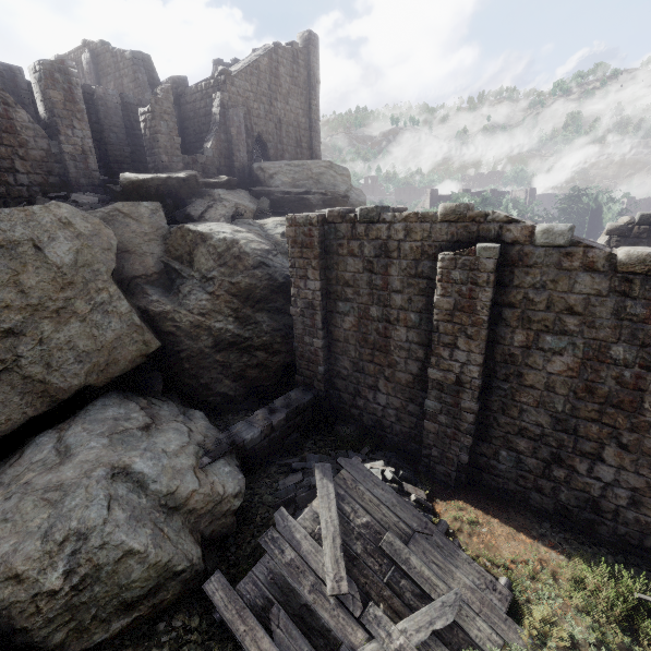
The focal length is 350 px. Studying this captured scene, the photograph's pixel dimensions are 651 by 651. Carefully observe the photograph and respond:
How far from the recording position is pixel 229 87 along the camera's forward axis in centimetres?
2204

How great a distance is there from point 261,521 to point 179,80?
1098 inches

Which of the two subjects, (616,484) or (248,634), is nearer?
(248,634)

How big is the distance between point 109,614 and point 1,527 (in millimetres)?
2697

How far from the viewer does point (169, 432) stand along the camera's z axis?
32.1 feet

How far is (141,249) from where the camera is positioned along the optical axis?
1333 cm

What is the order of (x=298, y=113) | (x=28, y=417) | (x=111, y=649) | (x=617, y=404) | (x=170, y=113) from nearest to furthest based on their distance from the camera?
(x=111, y=649) < (x=617, y=404) < (x=28, y=417) < (x=170, y=113) < (x=298, y=113)

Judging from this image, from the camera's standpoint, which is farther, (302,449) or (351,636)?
(302,449)

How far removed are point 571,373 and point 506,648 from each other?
542cm

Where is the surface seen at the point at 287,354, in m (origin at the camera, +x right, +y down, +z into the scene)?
(-1.48, 1.15, 13.55)

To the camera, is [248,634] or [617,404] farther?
[617,404]

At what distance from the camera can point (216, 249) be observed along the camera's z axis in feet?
43.4

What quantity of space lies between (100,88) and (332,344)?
2100cm

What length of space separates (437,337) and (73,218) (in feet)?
40.1

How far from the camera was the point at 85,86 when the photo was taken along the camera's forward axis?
64.8ft

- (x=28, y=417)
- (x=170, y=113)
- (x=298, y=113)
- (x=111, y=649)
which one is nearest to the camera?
(x=111, y=649)

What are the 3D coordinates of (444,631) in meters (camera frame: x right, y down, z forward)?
(2.14, 5.50, 6.22)

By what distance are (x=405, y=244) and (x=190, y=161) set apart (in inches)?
657

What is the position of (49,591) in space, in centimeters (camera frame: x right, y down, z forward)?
(-464, 448, 583)

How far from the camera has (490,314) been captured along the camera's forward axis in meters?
8.22

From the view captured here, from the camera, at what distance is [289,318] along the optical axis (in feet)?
44.5

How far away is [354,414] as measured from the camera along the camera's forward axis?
12.2 m

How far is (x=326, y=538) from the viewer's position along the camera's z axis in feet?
23.1
